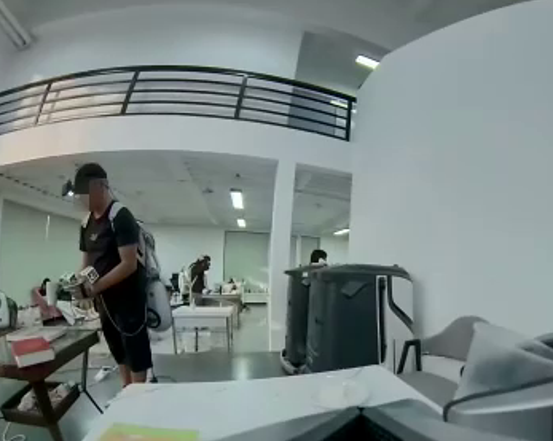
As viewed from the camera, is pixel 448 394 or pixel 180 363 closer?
pixel 448 394

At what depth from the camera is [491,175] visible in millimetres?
1066

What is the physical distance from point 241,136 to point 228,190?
1.847 meters

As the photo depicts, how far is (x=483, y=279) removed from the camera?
3.199 ft

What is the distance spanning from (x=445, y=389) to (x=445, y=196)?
1.281 metres

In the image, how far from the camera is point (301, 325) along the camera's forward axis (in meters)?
1.966

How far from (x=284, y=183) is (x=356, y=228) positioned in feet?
3.377

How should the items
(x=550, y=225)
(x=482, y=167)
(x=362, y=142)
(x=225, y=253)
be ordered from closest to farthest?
1. (x=550, y=225)
2. (x=482, y=167)
3. (x=362, y=142)
4. (x=225, y=253)

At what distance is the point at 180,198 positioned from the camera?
5313 mm

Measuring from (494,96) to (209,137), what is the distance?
9.538ft

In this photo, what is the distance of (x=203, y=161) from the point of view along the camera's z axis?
3693 mm

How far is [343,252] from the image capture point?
19.699 feet

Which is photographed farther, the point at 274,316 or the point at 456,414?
the point at 274,316

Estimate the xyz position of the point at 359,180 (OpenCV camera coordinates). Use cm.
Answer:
(97.6, -51.9, 287.2)

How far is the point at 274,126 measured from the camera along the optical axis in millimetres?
3230

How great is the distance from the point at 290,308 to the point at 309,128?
251.2 cm

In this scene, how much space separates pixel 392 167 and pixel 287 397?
2232mm

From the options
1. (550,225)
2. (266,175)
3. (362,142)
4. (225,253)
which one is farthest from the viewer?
(225,253)

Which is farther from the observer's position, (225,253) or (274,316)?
(225,253)

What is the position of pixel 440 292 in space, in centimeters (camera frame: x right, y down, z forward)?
(107.1, 43.7, 127.7)

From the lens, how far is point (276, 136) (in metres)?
3.194

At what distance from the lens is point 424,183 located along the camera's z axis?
166.9 cm

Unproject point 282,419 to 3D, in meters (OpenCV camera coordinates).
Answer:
(-0.013, 0.371, 0.363)
